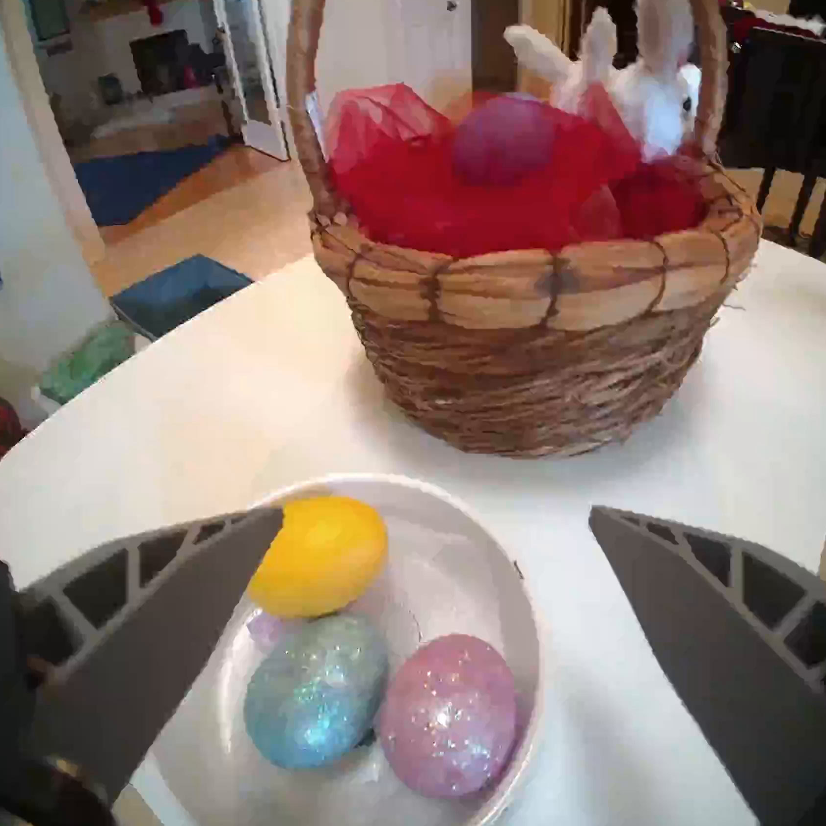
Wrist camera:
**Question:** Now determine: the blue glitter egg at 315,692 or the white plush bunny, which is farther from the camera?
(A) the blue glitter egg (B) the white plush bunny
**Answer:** (B) the white plush bunny

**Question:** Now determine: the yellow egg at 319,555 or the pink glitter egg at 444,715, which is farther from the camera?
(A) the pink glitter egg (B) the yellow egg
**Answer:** (B) the yellow egg

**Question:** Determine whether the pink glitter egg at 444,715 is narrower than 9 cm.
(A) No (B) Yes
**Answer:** (B) Yes

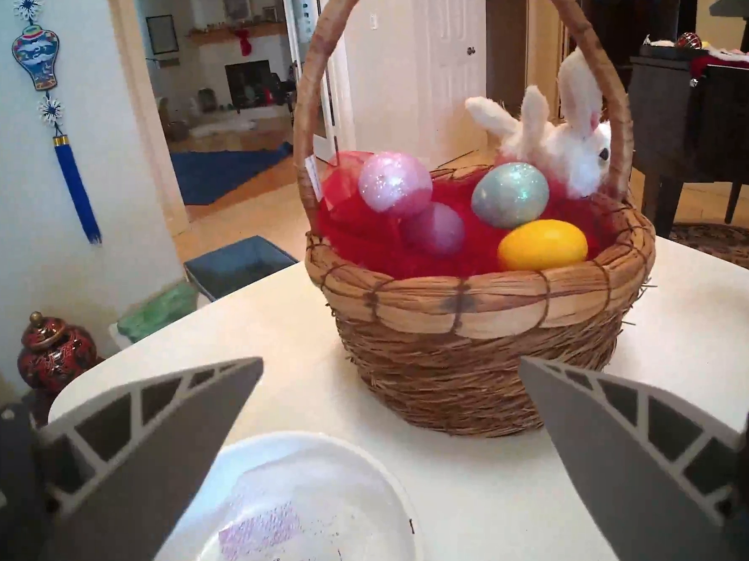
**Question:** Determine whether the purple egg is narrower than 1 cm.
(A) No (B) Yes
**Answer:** (A) No

